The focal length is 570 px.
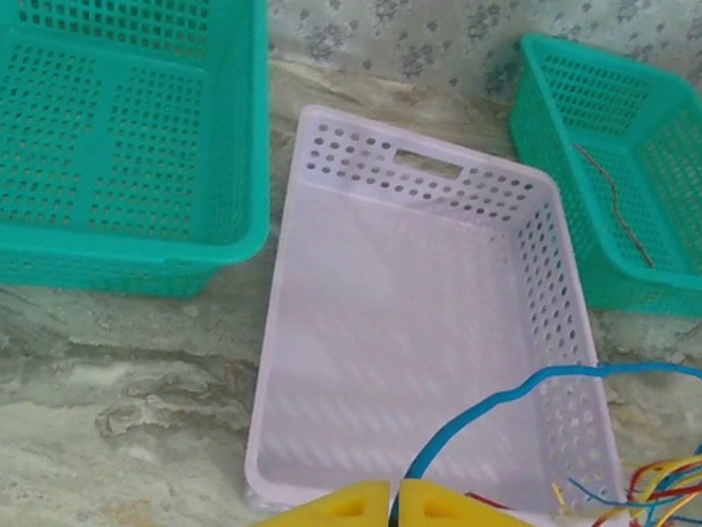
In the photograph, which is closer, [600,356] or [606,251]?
[606,251]

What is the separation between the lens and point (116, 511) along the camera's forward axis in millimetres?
353

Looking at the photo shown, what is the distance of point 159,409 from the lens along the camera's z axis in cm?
39.8

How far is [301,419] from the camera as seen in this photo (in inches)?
16.61

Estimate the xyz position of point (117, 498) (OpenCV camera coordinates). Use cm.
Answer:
(-14.7, 14.8, 35.8)

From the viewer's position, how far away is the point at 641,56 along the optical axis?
0.736 meters

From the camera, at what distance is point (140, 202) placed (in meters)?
0.494

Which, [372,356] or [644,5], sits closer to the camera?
[372,356]

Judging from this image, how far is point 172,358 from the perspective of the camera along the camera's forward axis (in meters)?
0.423

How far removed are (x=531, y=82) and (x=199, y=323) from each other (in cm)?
43.5

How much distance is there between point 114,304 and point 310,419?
0.169 metres

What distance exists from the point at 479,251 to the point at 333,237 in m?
0.153

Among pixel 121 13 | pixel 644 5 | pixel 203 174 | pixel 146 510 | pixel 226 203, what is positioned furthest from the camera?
pixel 644 5

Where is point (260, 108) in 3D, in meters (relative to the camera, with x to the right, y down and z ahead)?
(-0.069, -0.118, 0.450)

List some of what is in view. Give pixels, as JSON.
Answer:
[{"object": "dark wire", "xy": [618, 209]}, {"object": "blue cable", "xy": [524, 384]}]

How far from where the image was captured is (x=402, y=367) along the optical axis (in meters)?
0.473

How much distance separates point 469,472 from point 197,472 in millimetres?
204

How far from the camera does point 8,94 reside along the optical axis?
521 millimetres
